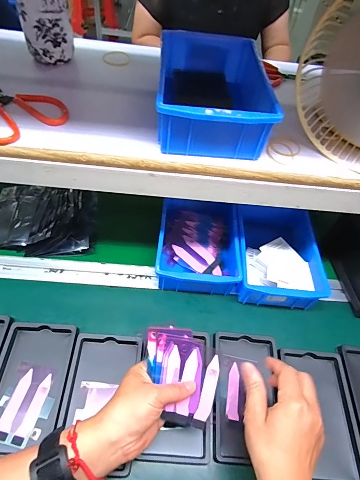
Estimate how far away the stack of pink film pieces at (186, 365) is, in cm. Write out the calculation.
Edges: (182, 329), (182, 426)
True size ~ 11.7 cm
Size in pixels = 426 - 329 = 97 px
Focal length ~ 310 px
Depth = focal length * true size / size in pixels = 310 * 11.7 / 97 = 37.4 cm
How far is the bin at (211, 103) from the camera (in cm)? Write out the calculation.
Edges: (220, 35), (220, 158)
True size ~ 15.7 cm
Size in pixels = 158 - 35 = 123 px
Depth = focal length * true size / size in pixels = 310 * 15.7 / 123 = 39.6 cm
